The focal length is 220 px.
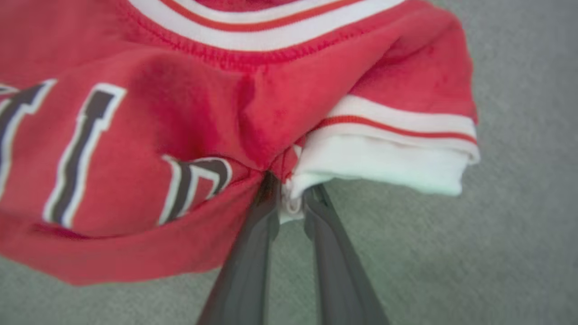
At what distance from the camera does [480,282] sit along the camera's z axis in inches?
4.39

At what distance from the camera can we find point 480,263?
0.112 meters

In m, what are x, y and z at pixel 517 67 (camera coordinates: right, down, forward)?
(0.132, -0.053, 0.119)

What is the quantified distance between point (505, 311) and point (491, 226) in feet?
0.171

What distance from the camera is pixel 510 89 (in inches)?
4.59

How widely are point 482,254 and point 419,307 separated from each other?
0.151 ft

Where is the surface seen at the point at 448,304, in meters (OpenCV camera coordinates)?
(0.083, 0.075, 0.109)

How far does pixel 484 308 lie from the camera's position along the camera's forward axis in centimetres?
11.2

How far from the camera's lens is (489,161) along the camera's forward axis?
11.3 centimetres

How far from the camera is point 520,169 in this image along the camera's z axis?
116mm

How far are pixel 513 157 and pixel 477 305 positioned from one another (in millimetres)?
83

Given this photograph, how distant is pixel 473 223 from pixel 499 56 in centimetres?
9.4

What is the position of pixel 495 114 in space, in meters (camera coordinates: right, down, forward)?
(0.112, -0.024, 0.114)

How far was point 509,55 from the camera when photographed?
4.64 inches

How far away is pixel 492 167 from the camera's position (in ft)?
0.370

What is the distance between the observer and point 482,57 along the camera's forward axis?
0.114 meters

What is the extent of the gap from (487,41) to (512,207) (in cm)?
9.2
